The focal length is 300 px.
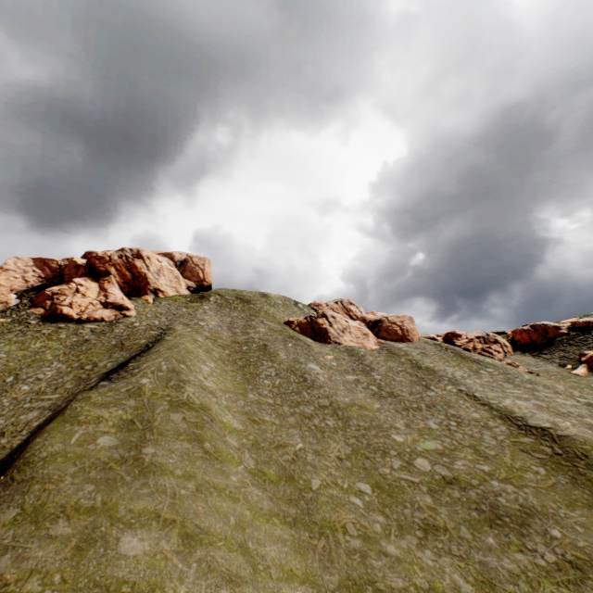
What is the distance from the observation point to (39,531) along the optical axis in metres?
12.5

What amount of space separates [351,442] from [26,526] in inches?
820

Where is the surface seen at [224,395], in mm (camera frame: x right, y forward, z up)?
(-6925, 28594, -9516)

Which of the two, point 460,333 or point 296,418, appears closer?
point 296,418

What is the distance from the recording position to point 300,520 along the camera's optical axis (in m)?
17.3

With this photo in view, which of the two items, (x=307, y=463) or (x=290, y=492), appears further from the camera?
(x=307, y=463)

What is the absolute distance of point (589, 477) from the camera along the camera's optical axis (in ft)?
69.2

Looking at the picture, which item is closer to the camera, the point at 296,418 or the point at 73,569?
the point at 73,569

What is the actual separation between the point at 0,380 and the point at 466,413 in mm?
49044

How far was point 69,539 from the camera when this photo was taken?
12.1m

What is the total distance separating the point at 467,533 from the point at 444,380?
21.8 m

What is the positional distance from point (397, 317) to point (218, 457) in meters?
46.9

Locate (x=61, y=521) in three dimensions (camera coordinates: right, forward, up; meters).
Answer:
(-10.25, 12.94, -9.80)

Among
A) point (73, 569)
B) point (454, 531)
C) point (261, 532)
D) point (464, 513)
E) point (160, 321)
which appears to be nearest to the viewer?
point (73, 569)

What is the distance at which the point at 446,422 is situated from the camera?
28.9 meters

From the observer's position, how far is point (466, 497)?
20188 millimetres

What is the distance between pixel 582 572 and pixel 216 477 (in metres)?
20.0

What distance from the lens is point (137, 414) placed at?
21.0m

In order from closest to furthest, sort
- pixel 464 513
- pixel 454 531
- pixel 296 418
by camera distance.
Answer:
pixel 454 531, pixel 464 513, pixel 296 418

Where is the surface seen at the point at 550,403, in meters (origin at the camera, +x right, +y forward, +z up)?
(27.93, 32.56, -11.75)

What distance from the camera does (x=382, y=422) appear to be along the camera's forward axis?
93.5ft

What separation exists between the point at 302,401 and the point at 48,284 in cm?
5474

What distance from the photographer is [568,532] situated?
17.3 meters
